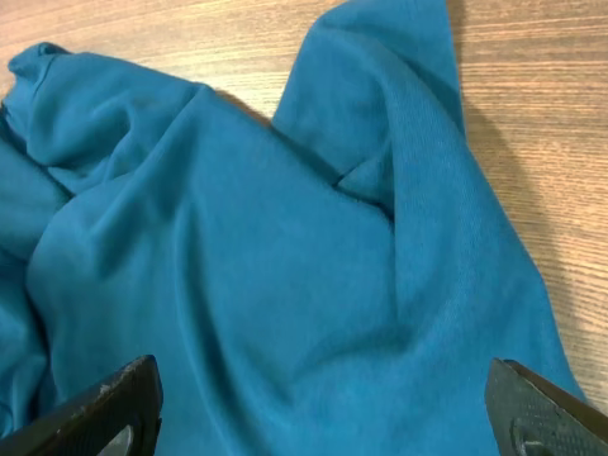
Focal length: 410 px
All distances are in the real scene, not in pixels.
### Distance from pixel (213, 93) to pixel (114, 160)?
~10.0 centimeters

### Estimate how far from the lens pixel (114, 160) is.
~33.4 centimeters

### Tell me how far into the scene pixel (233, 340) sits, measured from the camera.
~28.4 centimeters

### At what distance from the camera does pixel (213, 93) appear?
~30.2 centimeters

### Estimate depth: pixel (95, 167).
~35.8 centimeters

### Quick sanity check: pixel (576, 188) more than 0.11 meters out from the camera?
yes

